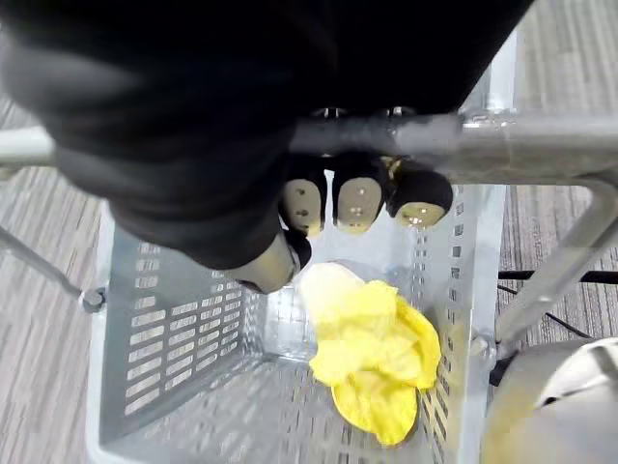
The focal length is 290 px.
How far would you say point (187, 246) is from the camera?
2.73 inches

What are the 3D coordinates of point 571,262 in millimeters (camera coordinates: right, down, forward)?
(84, 6, 90)

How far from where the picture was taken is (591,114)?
0.186 feet

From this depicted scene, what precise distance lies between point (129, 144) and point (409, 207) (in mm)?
68

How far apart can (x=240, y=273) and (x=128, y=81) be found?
0.190 feet

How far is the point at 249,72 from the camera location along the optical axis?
45 millimetres

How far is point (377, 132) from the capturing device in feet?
0.22

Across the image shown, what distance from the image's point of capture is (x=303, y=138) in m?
0.07

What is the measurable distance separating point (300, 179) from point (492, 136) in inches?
1.76

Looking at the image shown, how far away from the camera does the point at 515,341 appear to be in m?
0.14

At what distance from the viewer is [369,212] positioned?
8.7cm

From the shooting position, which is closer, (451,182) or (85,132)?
(85,132)

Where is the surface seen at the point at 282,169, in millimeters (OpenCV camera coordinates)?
(-4, -17, 69)

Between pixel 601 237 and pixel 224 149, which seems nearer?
pixel 224 149

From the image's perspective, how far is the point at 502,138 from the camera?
6.1 cm

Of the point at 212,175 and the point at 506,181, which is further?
the point at 506,181

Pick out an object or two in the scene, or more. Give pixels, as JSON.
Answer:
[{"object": "yellow cabbage", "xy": [372, 359]}, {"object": "grey basket", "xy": [165, 320]}]

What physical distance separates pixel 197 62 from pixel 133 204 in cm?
3.1
